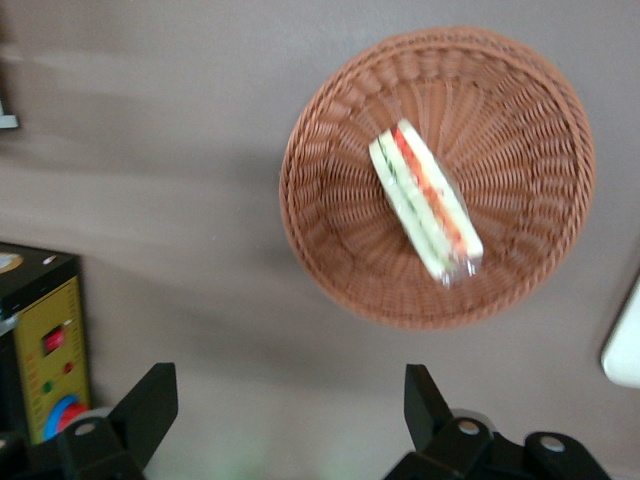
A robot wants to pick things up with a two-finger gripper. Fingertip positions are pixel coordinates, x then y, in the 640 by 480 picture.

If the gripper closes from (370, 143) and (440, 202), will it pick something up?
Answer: No

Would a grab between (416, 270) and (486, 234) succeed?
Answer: Yes

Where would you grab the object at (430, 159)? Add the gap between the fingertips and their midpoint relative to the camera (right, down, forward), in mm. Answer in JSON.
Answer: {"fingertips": [[390, 244], [484, 197]], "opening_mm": 89, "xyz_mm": [99, -21, 339]}

